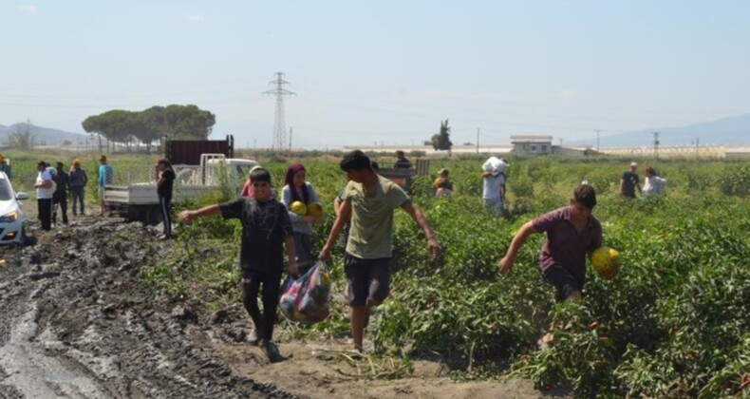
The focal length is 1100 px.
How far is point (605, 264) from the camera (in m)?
8.289
